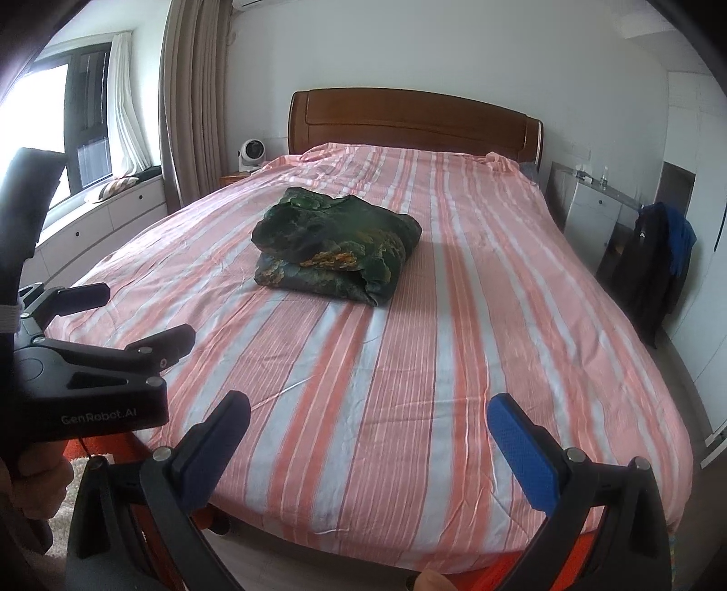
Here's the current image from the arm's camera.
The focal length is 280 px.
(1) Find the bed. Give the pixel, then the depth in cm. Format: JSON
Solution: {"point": [408, 354], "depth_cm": 39}
